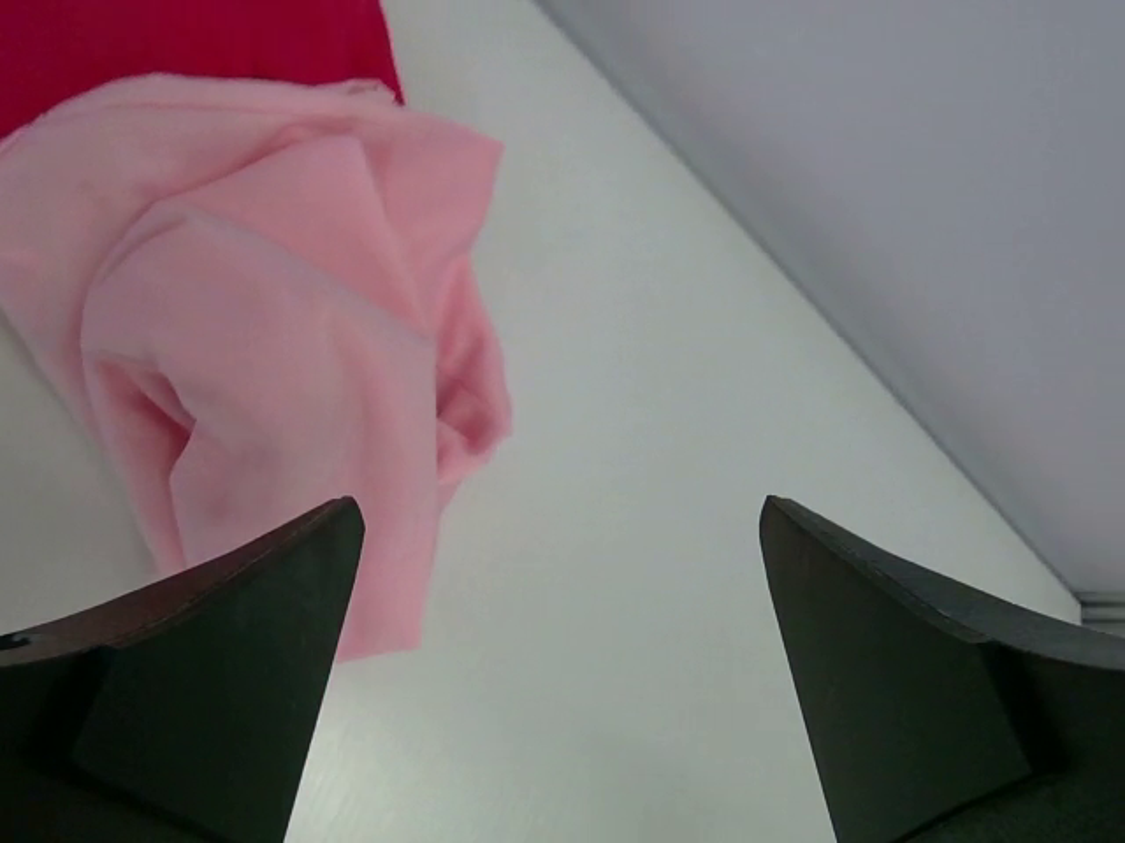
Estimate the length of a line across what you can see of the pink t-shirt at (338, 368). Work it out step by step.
Physical span ≈ 19.2 cm
Edge pixels: (43, 368), (501, 368)
Apparent span = 501 - 43 = 458 px
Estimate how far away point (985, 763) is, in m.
0.070
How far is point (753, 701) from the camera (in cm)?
43.9
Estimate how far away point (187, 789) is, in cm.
8.3
